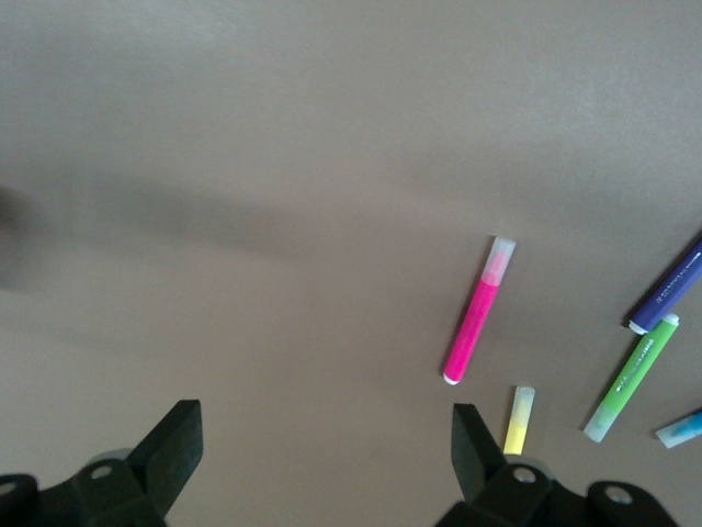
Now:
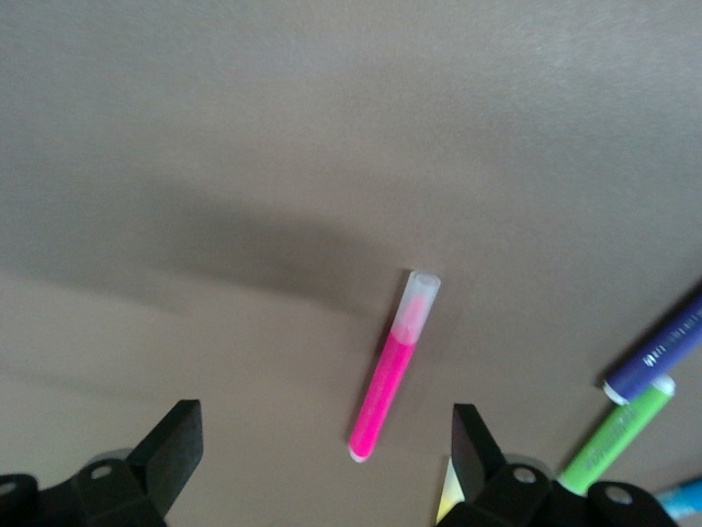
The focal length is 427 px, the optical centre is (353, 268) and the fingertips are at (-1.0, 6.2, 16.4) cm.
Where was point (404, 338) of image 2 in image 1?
[491, 281]
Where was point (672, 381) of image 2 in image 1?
[677, 317]
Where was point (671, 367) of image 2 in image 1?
[675, 306]
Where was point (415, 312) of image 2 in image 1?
[498, 263]
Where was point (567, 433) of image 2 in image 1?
[605, 364]
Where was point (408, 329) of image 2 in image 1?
[494, 275]
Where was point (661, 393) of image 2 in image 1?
[670, 325]
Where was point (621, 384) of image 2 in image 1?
[641, 320]
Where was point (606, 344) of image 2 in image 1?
[628, 291]
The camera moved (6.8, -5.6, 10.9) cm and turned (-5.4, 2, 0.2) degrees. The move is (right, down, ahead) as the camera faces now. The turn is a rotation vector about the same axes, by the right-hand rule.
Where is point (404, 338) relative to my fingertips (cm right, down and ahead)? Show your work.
Same point in image 1: (491, 281)
Lens distortion: small
With the camera's turn undone = (491, 281) rotated by (5.4, -2, -0.2) degrees = (475, 240)
Disparity in y = 240 - 338 = -98 px
Pixels from centre = 240 - 268 = -28 px
Depth = (focal length * move down - pixels from centre * move ahead) / disparity = (427 * (-5.6) - (-28) * 10.9) / (-98) = (-2391.2 - (-305.2)) / (-98) = -2086 / (-98) = 21.3 cm
Right of the camera = (x - centre x) * depth / focal length = (404 - 353) * 21.3 / 427 = 2.5 cm
Down from the camera = (y - centre y) * depth / focal length = (338 - 268) * 21.3 / 427 = 3.5 cm
Offset = (right, down, depth) - fingertips = (2.5, 3.5, 21.3) - (-1.0, 6.2, 16.4) = (3.5, -2.7, 4.9) cm
Between the fingers? no
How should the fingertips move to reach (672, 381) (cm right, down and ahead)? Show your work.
Same point in image 1: (677, 317)
Lens distortion: small
With the camera's turn undone = (677, 317) rotated by (5.4, -2, -0.2) degrees = (652, 275)
Disparity in y = 275 - 381 = -106 px
Pixels from centre = 275 - 268 = 7 px
Depth = (focal length * move down - pixels from centre * move ahead) / disparity = (427 * (-5.6) - 7 * 10.9) / (-106) = (-2391.2 - 76.3) / (-106) = -2467.5 / (-106) = 23.3 cm
Right of the camera ~ 17.6 cm
Down from the camera ~ 6.3 cm
Offset = (right, down, depth) - fingertips = (17.6, 6.3, 23.3) - (-1.0, 6.2, 16.4) = (18.6, 0.1, 6.9) cm
Between the fingers? no
